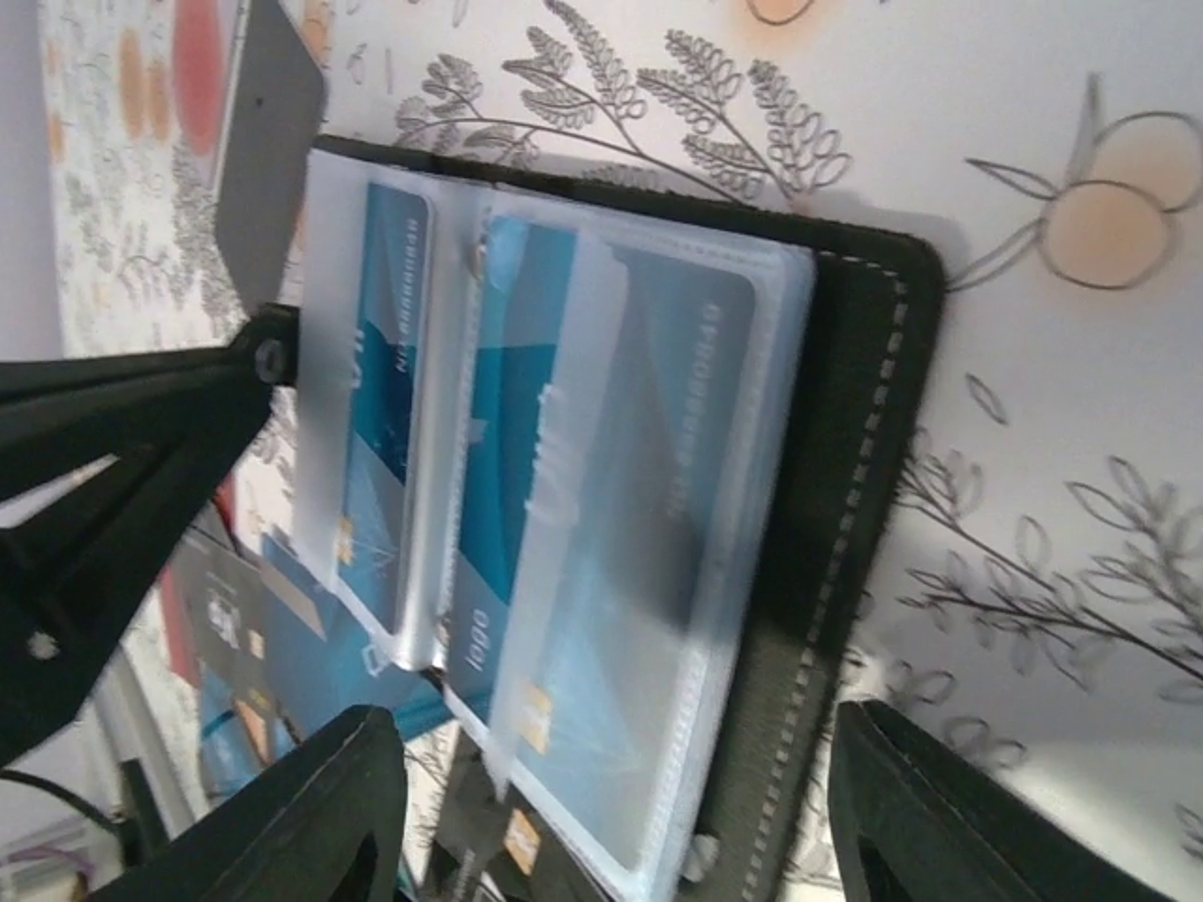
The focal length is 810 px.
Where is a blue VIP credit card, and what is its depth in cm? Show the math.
Position in the image: (371, 536)
Opposite edges: (366, 612), (398, 190)
Span in the image = sqrt((398 - 366)^2 + (612 - 190)^2) = 423 px
Actual span ≈ 8.4 cm
Depth = focal length * actual span / span in the image = 810 * 8.4 / 423 = 16.1 cm
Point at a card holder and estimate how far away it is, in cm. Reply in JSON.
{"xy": [880, 277], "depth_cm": 8.5}
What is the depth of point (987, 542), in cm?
8.2
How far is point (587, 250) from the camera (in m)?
0.108
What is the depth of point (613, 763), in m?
0.115
